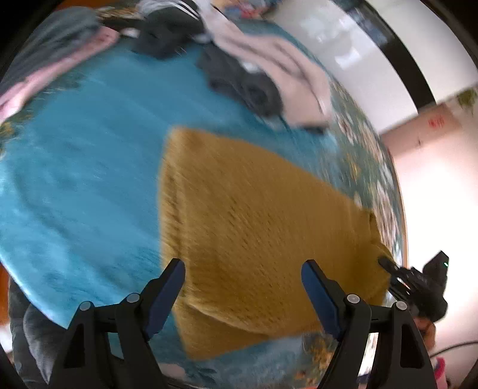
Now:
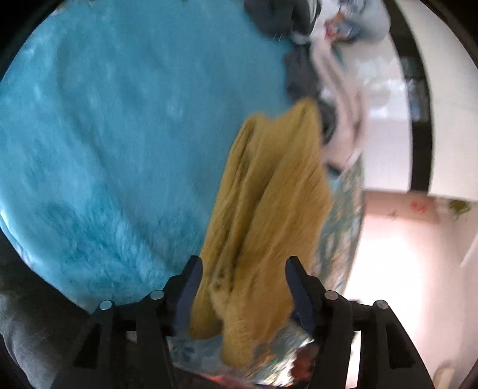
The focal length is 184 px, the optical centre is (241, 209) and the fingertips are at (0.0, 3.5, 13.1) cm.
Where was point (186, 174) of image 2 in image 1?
[127, 217]
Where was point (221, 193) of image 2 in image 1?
[161, 215]
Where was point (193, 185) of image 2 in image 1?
[135, 222]
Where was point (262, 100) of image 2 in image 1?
[185, 113]
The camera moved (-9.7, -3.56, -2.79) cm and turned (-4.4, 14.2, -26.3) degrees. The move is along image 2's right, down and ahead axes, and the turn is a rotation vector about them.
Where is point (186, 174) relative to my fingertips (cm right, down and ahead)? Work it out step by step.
Same point in image 1: (127, 217)
Lens distortion: too large to triangulate
Depth ≈ 15.8 cm
Right of the camera ≈ -4.9 cm
Down from the camera ≈ -3.1 cm
Offset = (right, down, depth) - fingertips = (-4.9, -3.1, 15.8) - (0.0, 3.5, 13.1) = (-4.9, -6.6, 2.7) cm
If I closed now, would that point be between the fingertips? no
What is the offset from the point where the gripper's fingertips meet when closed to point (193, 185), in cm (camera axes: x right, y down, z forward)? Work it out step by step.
Same point in image 1: (135, 222)
Lens distortion: too large to triangulate
Depth ≈ 16.5 cm
Right of the camera ≈ -4.5 cm
Down from the camera ≈ -2.2 cm
Offset = (right, down, depth) - fingertips = (-4.5, -2.2, 16.5) - (0.0, 3.5, 13.1) = (-4.5, -5.7, 3.4) cm
If I closed now, would that point be between the fingertips? no
